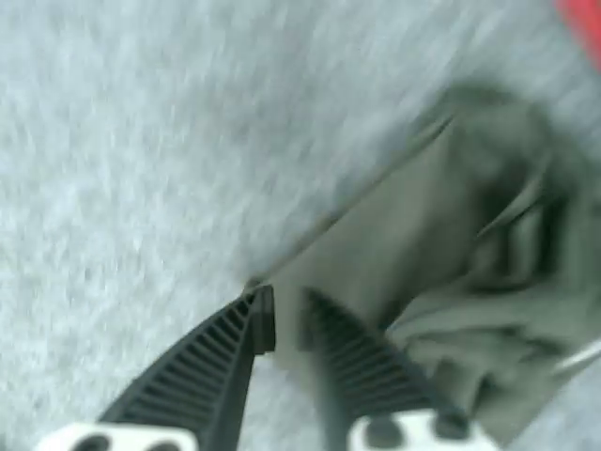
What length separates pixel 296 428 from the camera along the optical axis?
0.708ft

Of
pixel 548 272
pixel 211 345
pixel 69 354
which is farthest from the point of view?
pixel 69 354

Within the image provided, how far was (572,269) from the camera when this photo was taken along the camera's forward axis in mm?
186

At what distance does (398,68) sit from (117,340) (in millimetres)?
201

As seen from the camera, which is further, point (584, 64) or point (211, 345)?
point (584, 64)

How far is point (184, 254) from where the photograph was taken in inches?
8.68

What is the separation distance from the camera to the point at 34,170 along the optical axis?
0.229 metres

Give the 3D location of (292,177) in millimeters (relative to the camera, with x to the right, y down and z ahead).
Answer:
(-3, -25, 216)

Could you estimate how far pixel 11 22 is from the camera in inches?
9.13

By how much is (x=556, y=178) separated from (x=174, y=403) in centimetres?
19.7

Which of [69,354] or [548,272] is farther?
[69,354]

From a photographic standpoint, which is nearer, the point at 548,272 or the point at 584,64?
the point at 548,272

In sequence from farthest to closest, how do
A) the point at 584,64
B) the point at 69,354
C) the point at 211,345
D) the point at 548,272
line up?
1. the point at 69,354
2. the point at 584,64
3. the point at 548,272
4. the point at 211,345

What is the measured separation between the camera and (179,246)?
0.724ft

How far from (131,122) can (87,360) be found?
0.128 meters

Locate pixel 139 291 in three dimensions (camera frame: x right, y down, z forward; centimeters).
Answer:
(-8.4, 3.4, 22.3)

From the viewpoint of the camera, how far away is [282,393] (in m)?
0.216

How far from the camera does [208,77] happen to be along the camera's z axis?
0.722 ft

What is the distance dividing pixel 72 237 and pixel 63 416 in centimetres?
9.7

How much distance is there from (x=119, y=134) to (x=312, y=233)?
11.4 centimetres

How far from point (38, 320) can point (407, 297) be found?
0.193m

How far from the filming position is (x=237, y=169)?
218mm

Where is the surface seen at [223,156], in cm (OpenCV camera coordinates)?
(-3.9, -3.6, 21.9)
